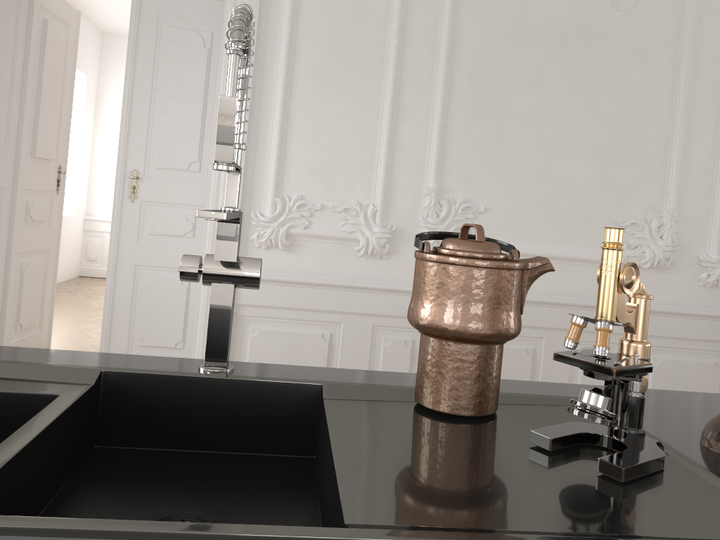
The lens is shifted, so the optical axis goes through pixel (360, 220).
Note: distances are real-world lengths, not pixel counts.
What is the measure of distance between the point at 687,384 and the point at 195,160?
128 inches

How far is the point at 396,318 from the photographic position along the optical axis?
3.46 metres

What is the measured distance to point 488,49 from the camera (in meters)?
3.50

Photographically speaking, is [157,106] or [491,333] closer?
[491,333]

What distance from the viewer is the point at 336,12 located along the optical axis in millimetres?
3400

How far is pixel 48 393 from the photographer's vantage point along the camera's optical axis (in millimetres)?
858

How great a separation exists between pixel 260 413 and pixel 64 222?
24.3ft

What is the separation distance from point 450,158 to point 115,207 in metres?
2.06

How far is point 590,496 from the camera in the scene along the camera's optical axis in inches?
26.6

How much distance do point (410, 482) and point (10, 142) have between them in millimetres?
3785

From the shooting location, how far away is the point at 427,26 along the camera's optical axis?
346 centimetres

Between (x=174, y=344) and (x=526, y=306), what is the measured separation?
2.15 m

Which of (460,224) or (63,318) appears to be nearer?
(460,224)

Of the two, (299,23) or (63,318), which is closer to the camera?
(299,23)

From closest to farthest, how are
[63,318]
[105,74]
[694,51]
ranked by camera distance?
[694,51] < [63,318] < [105,74]

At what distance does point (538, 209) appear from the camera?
140 inches

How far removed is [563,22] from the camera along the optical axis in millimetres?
3545

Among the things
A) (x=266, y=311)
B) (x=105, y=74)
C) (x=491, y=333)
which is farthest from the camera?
(x=105, y=74)

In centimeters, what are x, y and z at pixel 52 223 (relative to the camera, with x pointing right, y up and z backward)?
(-212, -2, -428)

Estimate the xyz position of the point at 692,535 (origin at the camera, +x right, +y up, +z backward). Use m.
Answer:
(0.32, -0.31, -0.60)

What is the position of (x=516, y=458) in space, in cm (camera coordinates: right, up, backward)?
(19, -29, -77)

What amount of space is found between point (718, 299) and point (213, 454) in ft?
11.8

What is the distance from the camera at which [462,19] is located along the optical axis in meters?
3.48
